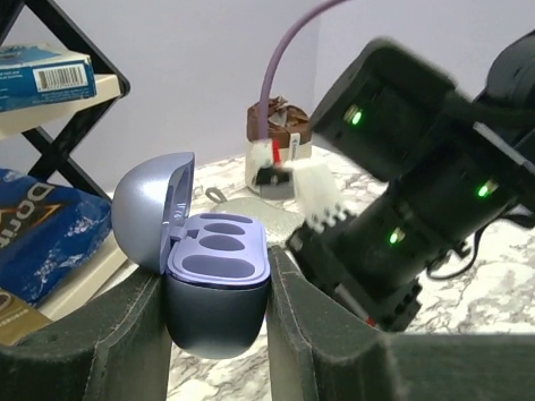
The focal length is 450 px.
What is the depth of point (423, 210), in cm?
26.7
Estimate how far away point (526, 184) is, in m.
0.25
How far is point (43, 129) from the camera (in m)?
0.58
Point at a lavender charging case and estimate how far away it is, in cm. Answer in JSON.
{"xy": [210, 261], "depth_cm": 11.8}
